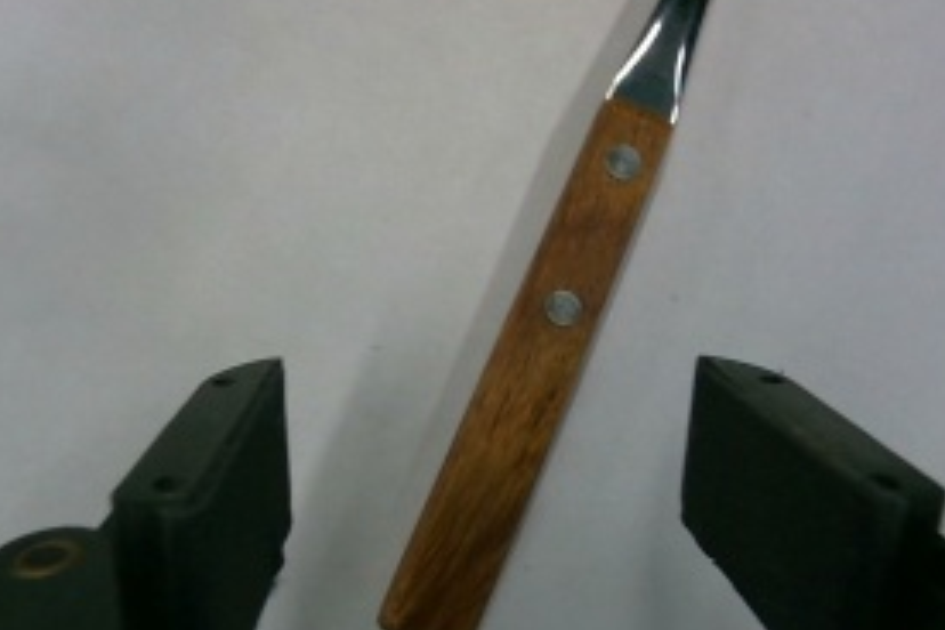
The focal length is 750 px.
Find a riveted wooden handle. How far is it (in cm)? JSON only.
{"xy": [457, 556], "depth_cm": 12.8}
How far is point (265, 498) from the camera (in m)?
0.087
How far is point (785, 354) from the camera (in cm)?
13.8
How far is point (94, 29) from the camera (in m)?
0.137
